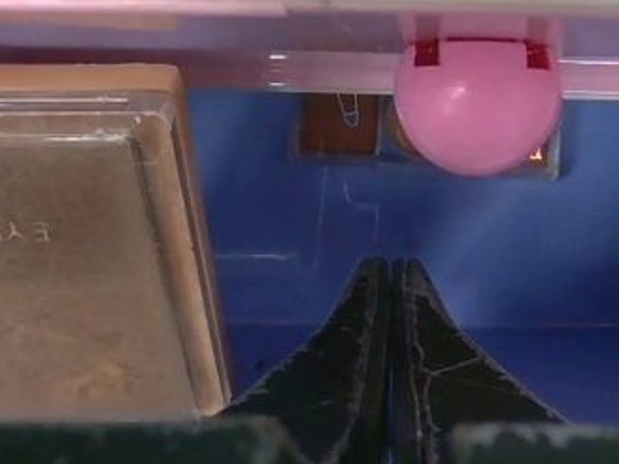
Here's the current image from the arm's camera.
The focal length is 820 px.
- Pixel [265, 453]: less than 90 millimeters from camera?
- yes
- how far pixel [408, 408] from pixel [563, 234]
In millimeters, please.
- 148 millimeters
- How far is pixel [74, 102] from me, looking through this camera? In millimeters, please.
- 93 millimeters
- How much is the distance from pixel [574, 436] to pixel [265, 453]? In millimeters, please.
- 13 millimeters
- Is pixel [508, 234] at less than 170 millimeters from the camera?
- no
